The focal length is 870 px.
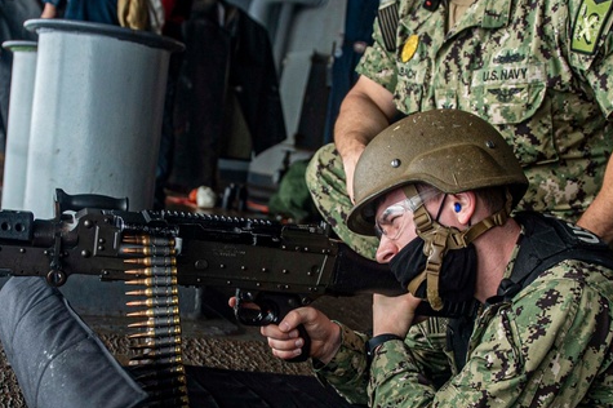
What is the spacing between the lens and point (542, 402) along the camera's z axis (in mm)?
1782

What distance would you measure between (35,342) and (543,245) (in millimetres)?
1176

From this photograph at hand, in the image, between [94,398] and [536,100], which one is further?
[536,100]

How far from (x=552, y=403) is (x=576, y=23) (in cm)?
150

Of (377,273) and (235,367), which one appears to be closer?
(377,273)

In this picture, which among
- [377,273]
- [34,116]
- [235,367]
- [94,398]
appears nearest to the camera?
[94,398]

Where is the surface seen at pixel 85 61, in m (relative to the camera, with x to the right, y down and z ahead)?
(-0.92, -0.59, 3.65)

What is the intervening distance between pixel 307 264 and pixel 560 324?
0.86 meters

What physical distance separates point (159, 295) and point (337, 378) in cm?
60

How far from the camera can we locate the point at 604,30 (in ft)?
9.20

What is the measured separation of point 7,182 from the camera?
13.9 ft

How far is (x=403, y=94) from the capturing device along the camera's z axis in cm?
348

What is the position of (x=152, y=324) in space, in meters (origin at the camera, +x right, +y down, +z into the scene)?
(-0.37, 0.29, 2.09)

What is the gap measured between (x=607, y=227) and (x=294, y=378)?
109 cm

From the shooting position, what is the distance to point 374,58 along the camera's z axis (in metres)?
3.60

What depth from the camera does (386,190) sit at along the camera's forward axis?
2.03 metres

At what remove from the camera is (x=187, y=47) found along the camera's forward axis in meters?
9.08

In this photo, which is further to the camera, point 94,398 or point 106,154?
point 106,154

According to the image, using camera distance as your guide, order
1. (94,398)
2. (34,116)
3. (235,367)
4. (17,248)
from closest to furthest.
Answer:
1. (94,398)
2. (17,248)
3. (235,367)
4. (34,116)

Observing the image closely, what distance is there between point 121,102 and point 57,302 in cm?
176

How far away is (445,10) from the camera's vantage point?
10.7 feet

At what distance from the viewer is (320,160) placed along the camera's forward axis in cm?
359

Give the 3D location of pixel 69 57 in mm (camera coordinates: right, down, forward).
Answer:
(-988, -604, 3651)
